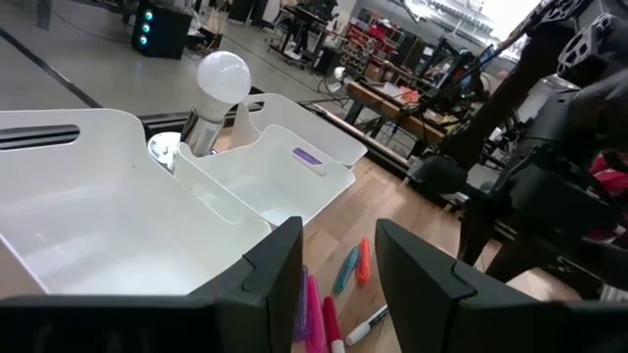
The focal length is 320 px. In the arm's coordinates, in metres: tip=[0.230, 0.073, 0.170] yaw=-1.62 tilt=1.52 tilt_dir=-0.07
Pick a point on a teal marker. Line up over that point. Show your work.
Teal marker: at (349, 263)
Going straight down, the gripper lands: below the image
Gap right in the image ≈ 0.104 m
Gap up in the image ≈ 0.219 m
Image right, in the arm's axes = (cos(yaw), sin(yaw)) = (cos(-1.62), sin(-1.62)) = (-0.049, -0.999)
Image up, in the arm's axes = (-sin(yaw), cos(yaw)) = (0.999, -0.049)
Move = gap right · image right + gap up · image up = 0.104 · (-0.049, -0.999) + 0.219 · (0.999, -0.049) = (0.214, -0.115) m
Goal = tip + move = (0.230, 0.073) + (0.214, -0.115) = (0.444, -0.042) m
Length of the move = √(0.214² + (-0.115)²) = 0.243 m
Already lined up (within 0.02 m)? 0.243 ≥ 0.02, so no
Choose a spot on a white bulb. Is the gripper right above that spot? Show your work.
White bulb: at (223, 75)
Going straight down, the gripper lands: below the image
Gap right in the image ≈ -0.112 m
Gap up in the image ≈ 0.250 m
Image right, in the arm's axes = (cos(yaw), sin(yaw)) = (cos(-1.62), sin(-1.62)) = (-0.049, -0.999)
Image up, in the arm's axes = (-sin(yaw), cos(yaw)) = (0.999, -0.049)
Move = gap right · image right + gap up · image up = -0.112 · (-0.049, -0.999) + 0.250 · (0.999, -0.049) = (0.255, 0.100) m
Goal = tip + move = (0.230, 0.073) + (0.255, 0.100) = (0.485, 0.173) m
Length of the move = √(0.255² + 0.100²) = 0.274 m
Lined up (within 0.02 m)? 0.274 ≥ 0.02, so no
